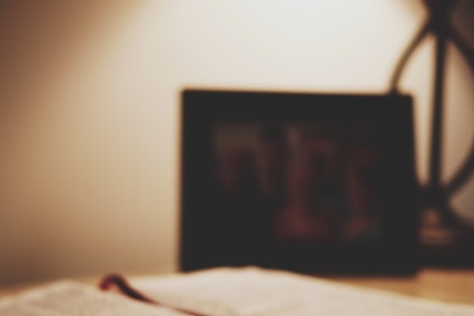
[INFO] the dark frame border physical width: 20.7 cm
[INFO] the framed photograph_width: 20.5 cm
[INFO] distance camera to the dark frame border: 88.3 cm
